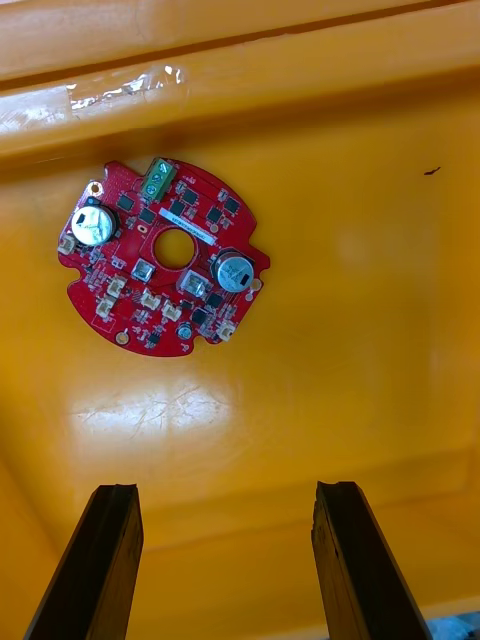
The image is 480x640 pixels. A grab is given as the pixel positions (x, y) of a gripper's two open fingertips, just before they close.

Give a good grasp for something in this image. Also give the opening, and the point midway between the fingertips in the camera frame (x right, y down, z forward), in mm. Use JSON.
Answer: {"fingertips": [[62, 304], [185, 159]], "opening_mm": 90, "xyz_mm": [-50, -33, 177]}

